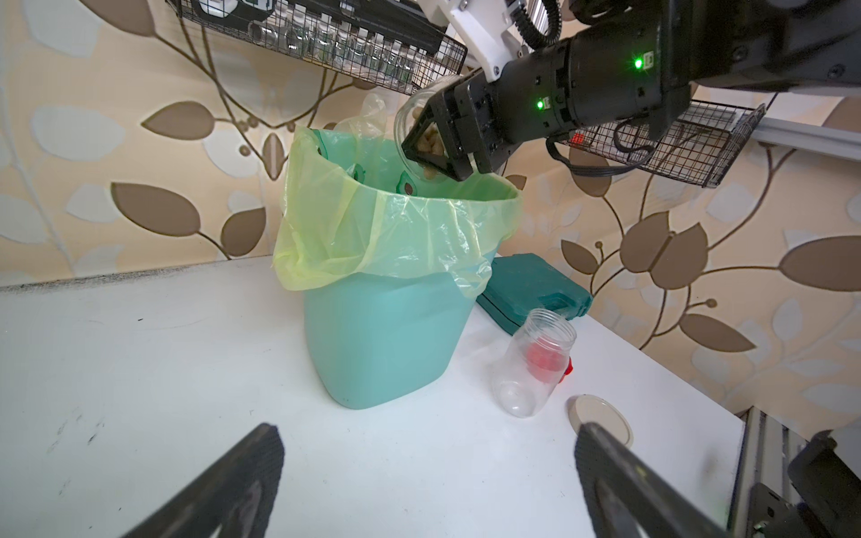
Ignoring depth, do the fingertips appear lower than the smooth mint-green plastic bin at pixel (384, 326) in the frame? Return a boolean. True.
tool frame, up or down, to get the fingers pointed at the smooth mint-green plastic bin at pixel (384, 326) You'd move down.
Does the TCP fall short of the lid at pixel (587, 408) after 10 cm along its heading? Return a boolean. true
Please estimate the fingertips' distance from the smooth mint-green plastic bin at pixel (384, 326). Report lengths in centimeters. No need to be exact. Something like 20 cm.
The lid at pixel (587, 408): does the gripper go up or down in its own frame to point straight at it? Go down.
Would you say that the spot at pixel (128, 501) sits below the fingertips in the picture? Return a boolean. True.
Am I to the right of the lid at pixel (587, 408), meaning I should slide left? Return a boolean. false
